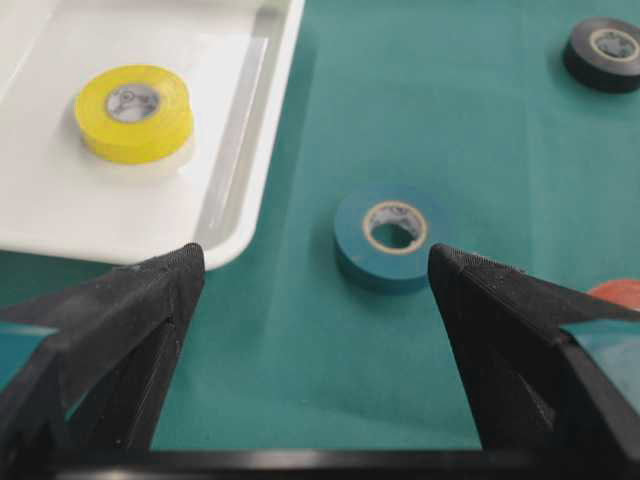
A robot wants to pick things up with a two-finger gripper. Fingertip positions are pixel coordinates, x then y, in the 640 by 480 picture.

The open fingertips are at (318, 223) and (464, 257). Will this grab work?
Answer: Yes

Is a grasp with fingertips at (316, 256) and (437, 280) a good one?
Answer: Yes

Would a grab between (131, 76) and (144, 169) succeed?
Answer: Yes

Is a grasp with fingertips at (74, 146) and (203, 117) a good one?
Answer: Yes

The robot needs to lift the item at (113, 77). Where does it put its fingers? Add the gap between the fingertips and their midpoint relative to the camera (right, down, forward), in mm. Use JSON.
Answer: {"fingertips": [[69, 134], [201, 107]], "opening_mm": 90, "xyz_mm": [-121, -75, 435]}

